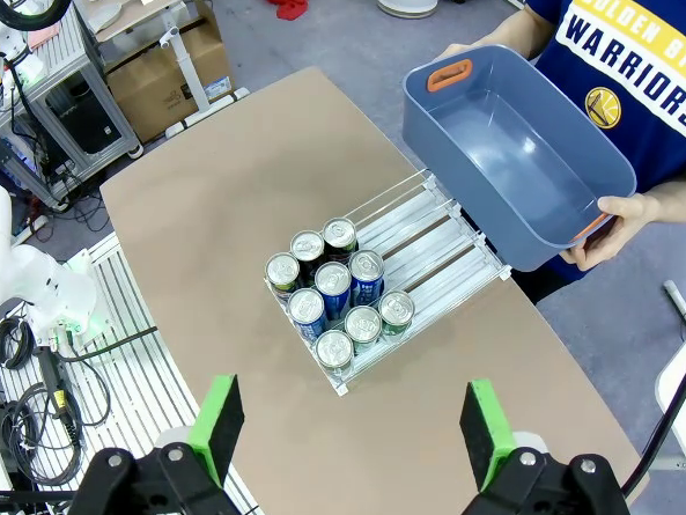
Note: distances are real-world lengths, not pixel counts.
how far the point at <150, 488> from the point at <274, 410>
Around 60.9 centimetres.
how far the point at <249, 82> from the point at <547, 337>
Around 203.4 centimetres.
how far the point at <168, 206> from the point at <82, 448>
Around 58.3 centimetres.
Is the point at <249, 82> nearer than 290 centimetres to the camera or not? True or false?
true
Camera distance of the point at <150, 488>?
Its depth is about 8.5 centimetres.
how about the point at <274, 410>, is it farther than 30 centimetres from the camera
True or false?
true
